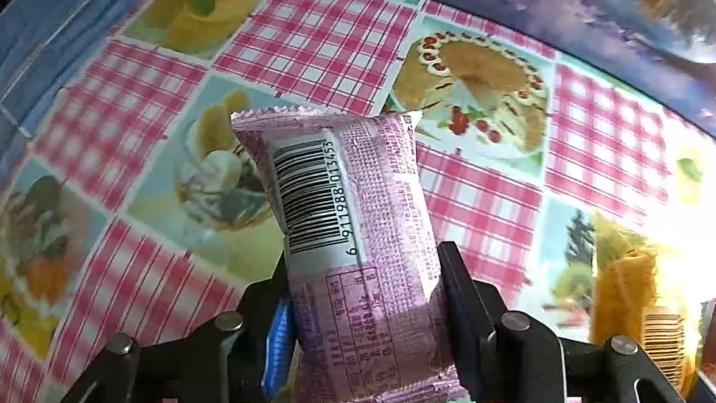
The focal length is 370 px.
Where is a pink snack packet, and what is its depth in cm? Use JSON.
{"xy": [340, 178], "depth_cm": 10.2}
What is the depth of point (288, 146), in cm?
10.8
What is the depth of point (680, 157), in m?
0.24
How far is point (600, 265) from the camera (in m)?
0.20
